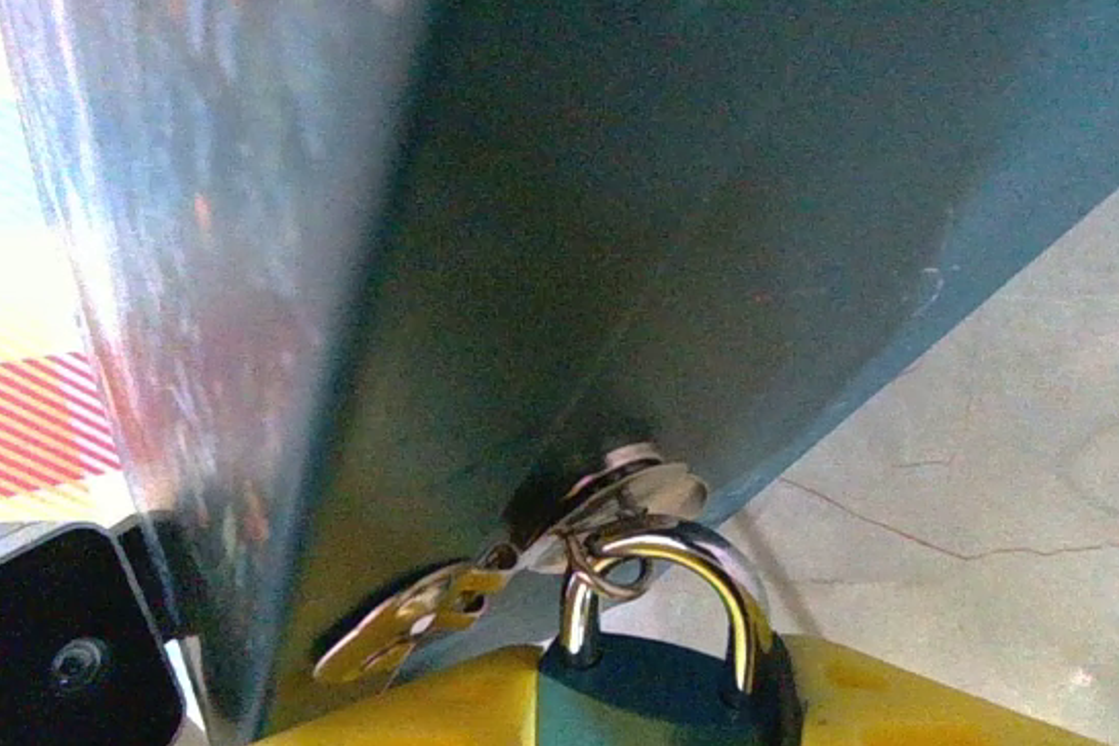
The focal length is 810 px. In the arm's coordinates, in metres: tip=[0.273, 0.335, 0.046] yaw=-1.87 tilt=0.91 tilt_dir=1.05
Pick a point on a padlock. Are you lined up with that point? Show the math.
Padlock: at (660, 744)
Going straight down, the gripper lands at: (850, 582)
Offset right in the picture: about 0.011 m (as if seen from straight overhead; perspective puts the point's pixel left of the landing spot)
Offset up in the picture: about 0.003 m
Picture right, in the arm's axes = (cos(yaw), sin(yaw)) = (cos(-1.87), sin(-1.87)) = (-0.295, -0.956)
Picture up, in the arm's axes = (-sin(yaw), cos(yaw)) = (0.956, -0.295)
Move = offset right * picture right + offset up * picture up = 0.011 * (-0.295, -0.956) + 0.003 * (0.956, -0.295) = (0.000, -0.011) m
New position = tip + move = (0.273, 0.335) + (0.000, -0.011) = (0.273, 0.324) m
Distance to move = sqrt(0.000^2 + (-0.011)^2) = 0.011 m
Lined up (within 0.02 m)? 0.011 < 0.02, so yes
